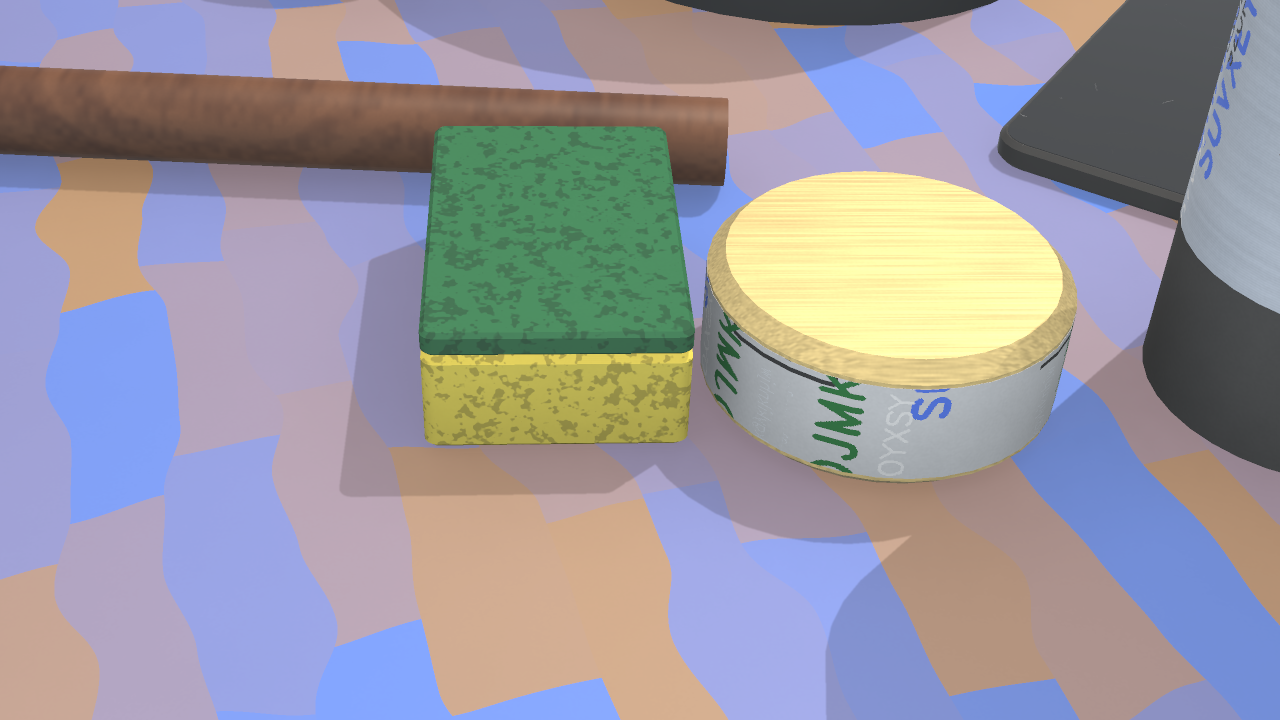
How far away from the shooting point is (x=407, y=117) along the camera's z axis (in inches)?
17.29

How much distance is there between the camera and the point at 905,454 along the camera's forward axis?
1.143 feet

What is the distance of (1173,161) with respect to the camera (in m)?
0.462

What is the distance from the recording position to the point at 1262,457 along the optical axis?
1.204 feet

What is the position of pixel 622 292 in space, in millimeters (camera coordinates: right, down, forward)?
(-4, -15, 358)

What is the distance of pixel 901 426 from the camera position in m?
0.344

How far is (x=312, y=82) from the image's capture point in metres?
0.445

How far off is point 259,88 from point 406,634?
0.617ft

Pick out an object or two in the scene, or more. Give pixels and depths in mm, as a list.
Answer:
- sponge [554, 289]: 358 mm

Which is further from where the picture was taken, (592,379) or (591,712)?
(592,379)

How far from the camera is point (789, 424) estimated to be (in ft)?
1.159

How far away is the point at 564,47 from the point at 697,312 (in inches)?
5.96

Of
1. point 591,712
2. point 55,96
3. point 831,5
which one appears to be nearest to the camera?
point 591,712

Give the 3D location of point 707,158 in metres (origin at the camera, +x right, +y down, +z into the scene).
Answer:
(0.019, -0.055, 0.441)

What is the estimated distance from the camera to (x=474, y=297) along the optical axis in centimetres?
35.4

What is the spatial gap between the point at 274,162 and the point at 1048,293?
21.7 cm

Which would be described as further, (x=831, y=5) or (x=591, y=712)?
(x=831, y=5)

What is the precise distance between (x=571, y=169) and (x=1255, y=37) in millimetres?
160
